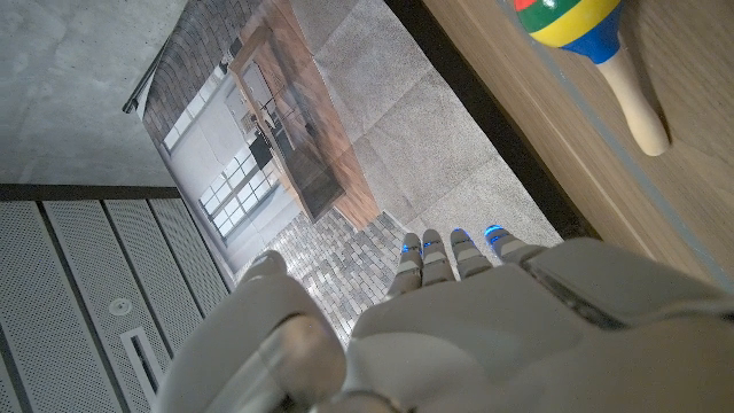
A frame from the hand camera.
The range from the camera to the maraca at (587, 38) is 170 mm.
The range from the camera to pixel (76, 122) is 974 mm.
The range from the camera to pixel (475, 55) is 478 mm.
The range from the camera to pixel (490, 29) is 369 mm.
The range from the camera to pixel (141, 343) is 1075 mm.
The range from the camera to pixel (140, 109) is 881 mm.
